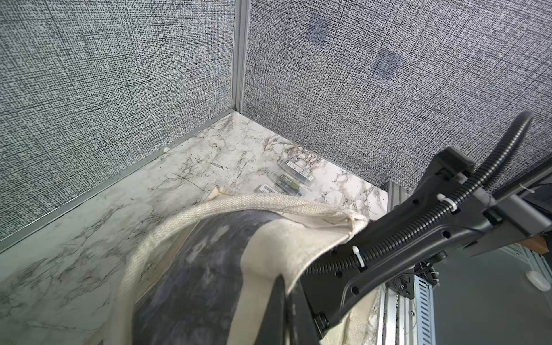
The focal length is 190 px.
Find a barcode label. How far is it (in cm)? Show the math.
Location: (290, 163)
Edge pixels: (287, 161), (312, 179)
Apparent size = sqrt((312 - 287)^2 + (179 - 161)^2) = 31 px
Physical size ≈ 10.6 cm
Depth = focal length * physical size / apparent size = 190 * 10.6 / 31 = 65.0 cm
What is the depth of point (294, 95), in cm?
71.2
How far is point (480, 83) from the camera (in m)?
0.489
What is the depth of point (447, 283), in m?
0.523
